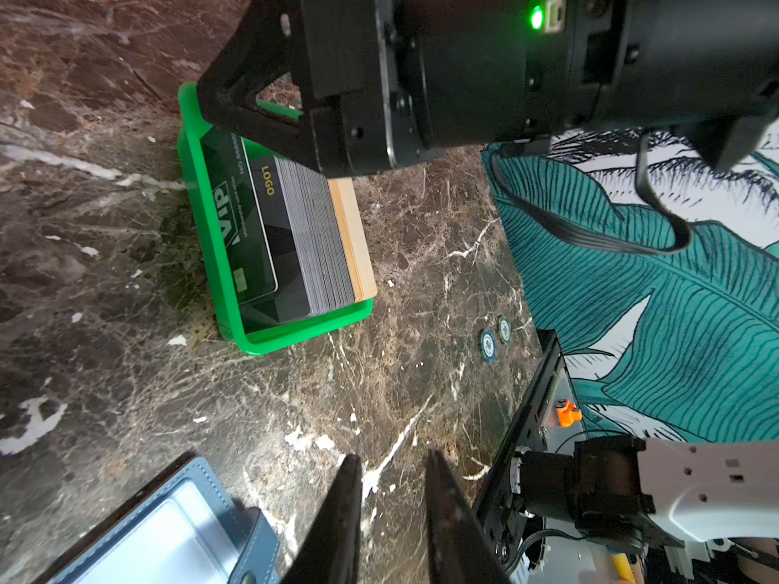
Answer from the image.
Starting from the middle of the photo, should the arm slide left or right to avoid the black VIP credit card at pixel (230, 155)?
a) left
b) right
b) right

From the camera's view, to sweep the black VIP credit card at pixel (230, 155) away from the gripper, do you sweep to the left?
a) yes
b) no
a) yes

